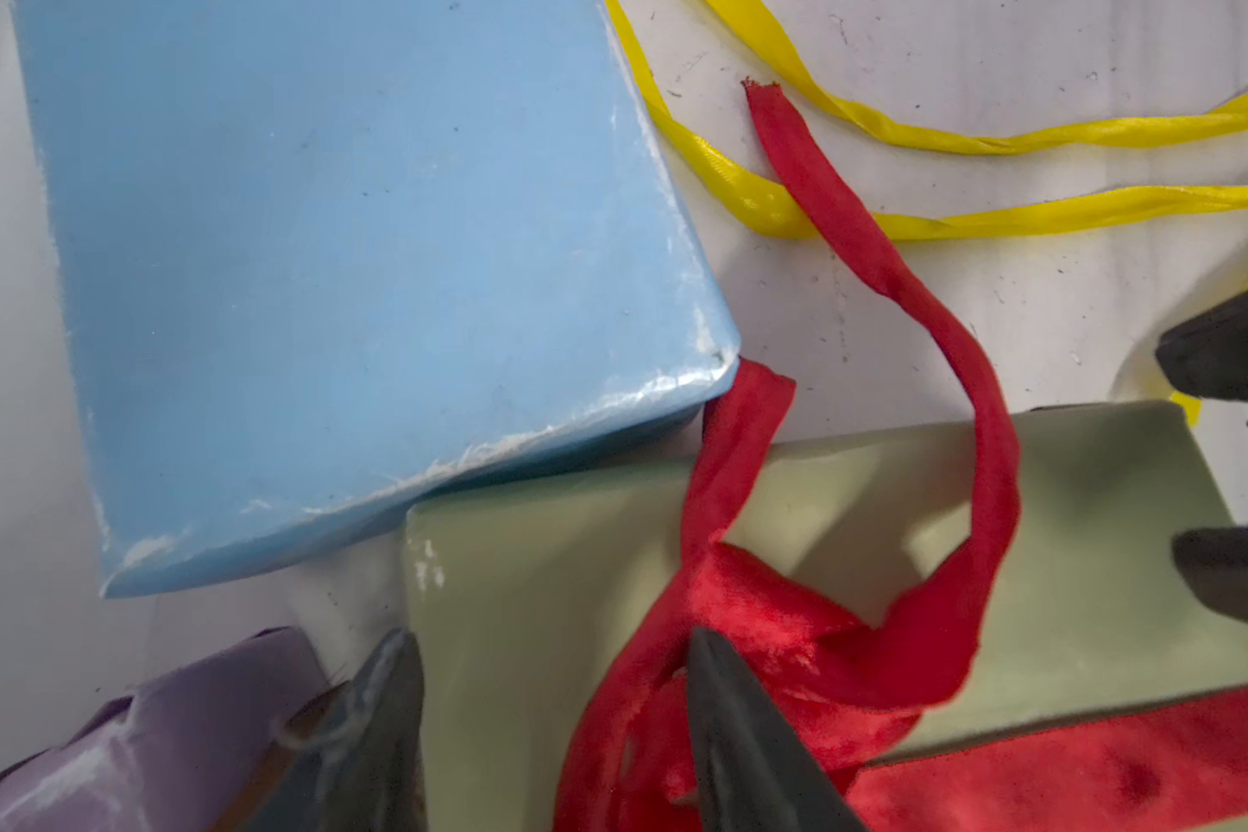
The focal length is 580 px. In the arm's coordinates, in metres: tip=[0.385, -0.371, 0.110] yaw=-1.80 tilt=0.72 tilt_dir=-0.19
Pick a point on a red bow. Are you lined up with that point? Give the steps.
Red bow: at (781, 631)
Where the gripper would land, going straight down: (569, 629)
Gap right in the picture ~ 0.037 m
Gap up in the picture ~ 0.004 m
Picture right, in the arm's axes = (cos(yaw), sin(yaw)) = (cos(-1.80), sin(-1.80)) = (-0.227, -0.974)
Picture up, in the arm's axes = (-sin(yaw), cos(yaw)) = (0.974, -0.227)
Move = gap right * picture right + gap up * picture up = 0.037 * (-0.227, -0.974) + 0.004 * (0.974, -0.227) = (-0.005, -0.037) m
Goal = tip + move = (0.385, -0.371) + (-0.005, -0.037) = (0.380, -0.408) m
Length of the move = sqrt((-0.005)**2 + (-0.037)**2) = 0.037 m
Lined up (within 0.02 m)? 0.037 >= 0.02, so no
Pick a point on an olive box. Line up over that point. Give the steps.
Olive box: at (1094, 539)
Where the gripper would land, going straight down: (569, 629)
Gap right in the picture ~ 0.107 m
Gap up in the picture ~ 0.016 m
Picture right, in the arm's axes = (cos(yaw), sin(yaw)) = (cos(-1.80), sin(-1.80)) = (-0.227, -0.974)
Picture up, in the arm's axes = (-sin(yaw), cos(yaw)) = (0.974, -0.227)
Move = gap right * picture right + gap up * picture up = 0.107 * (-0.227, -0.974) + 0.016 * (0.974, -0.227) = (-0.009, -0.108) m
Goal = tip + move = (0.385, -0.371) + (-0.009, -0.108) = (0.376, -0.479) m
Length of the move = sqrt((-0.009)**2 + (-0.108)**2) = 0.108 m
Already lined up (within 0.02 m)? 0.108 >= 0.02, so no
